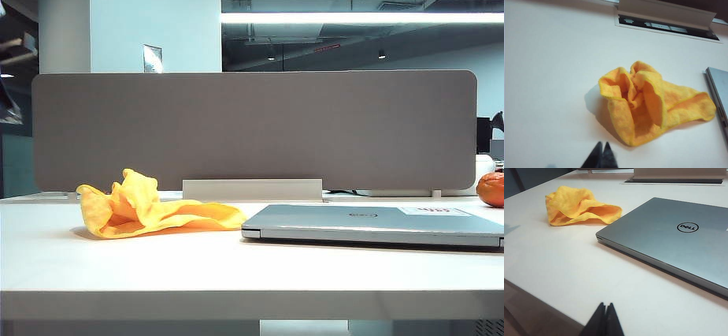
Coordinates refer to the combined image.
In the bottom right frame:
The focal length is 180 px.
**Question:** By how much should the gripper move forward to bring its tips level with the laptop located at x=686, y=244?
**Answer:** Approx. 8.2 inches

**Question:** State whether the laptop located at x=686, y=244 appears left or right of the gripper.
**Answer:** Right

